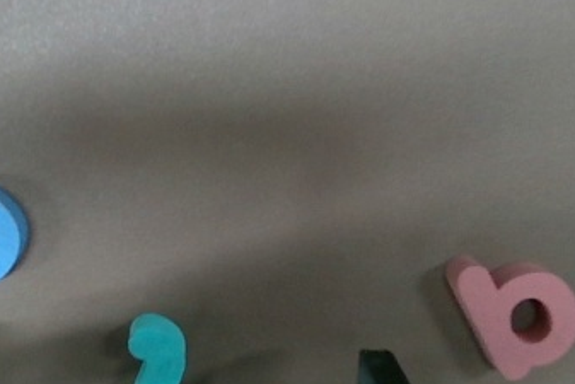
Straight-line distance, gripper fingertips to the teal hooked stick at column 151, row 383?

8 mm

